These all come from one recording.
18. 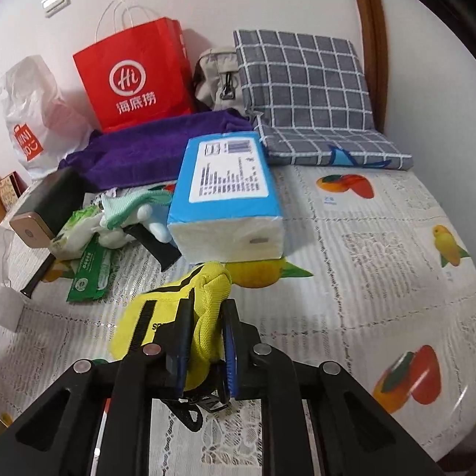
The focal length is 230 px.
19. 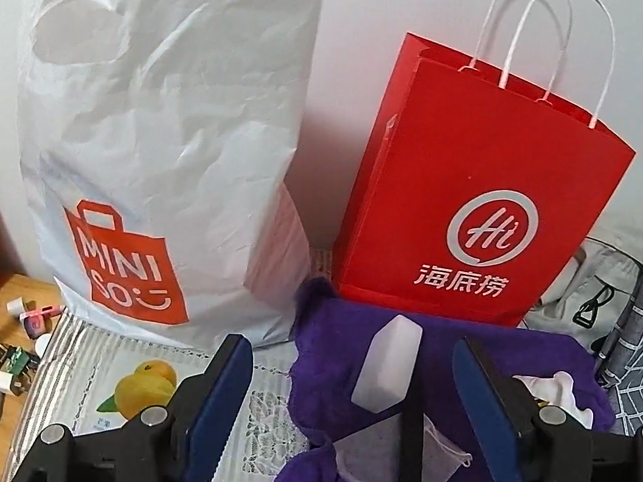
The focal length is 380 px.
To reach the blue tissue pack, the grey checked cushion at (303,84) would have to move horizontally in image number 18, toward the left.
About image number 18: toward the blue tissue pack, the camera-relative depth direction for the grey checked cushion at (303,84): closer
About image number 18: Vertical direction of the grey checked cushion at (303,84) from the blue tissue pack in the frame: up
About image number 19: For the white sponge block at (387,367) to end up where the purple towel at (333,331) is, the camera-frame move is 4.7 centimetres to the left, 2.1 centimetres up and 4.4 centimetres forward.
